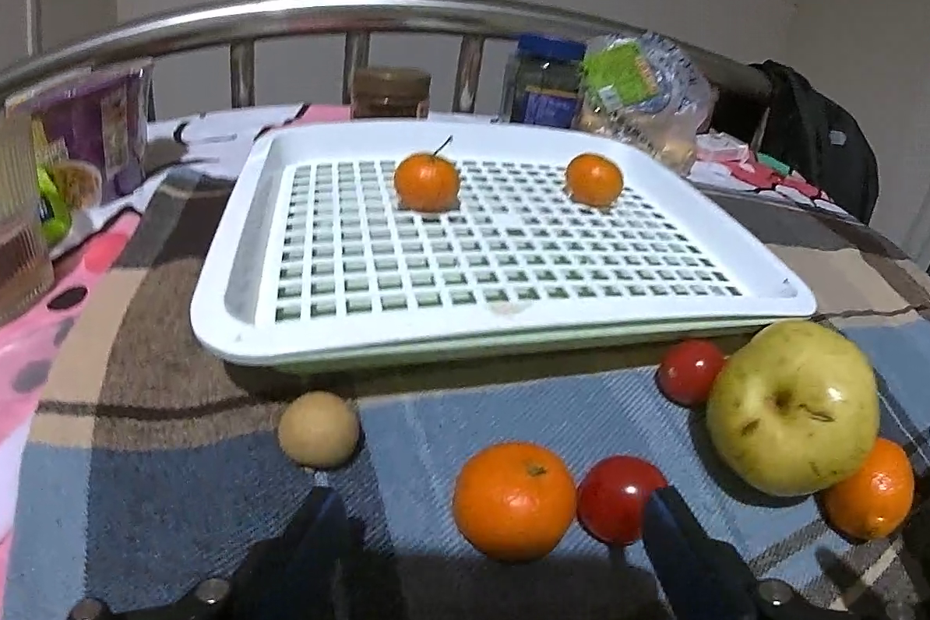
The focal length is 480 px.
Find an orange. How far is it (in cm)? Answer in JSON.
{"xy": [512, 500], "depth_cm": 12.9}
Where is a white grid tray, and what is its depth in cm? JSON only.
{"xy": [499, 327], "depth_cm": 16.6}
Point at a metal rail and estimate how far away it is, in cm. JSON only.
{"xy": [360, 12], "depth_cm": 42.8}
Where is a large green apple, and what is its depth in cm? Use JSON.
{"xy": [794, 408], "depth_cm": 14.1}
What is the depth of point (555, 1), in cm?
129.3
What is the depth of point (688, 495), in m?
0.169
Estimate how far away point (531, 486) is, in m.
0.131
